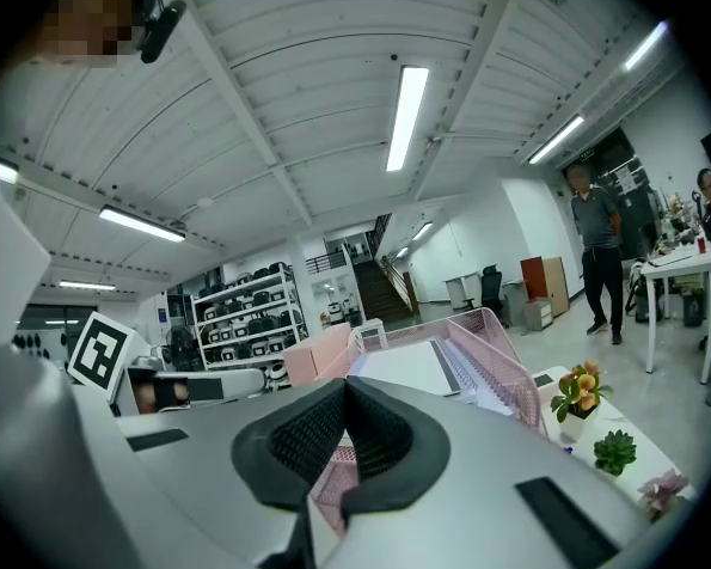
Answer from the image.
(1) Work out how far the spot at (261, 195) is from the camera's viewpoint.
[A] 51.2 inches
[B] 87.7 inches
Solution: B
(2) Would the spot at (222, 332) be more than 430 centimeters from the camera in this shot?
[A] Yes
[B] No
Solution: B
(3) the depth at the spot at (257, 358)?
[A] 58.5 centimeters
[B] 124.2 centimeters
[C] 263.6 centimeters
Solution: C
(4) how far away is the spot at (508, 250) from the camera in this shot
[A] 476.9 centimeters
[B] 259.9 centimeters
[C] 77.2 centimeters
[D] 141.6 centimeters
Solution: B
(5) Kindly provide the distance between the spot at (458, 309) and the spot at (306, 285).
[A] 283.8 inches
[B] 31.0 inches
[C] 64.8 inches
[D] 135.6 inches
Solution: D
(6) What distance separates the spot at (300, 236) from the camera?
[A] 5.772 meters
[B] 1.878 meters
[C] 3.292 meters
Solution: C
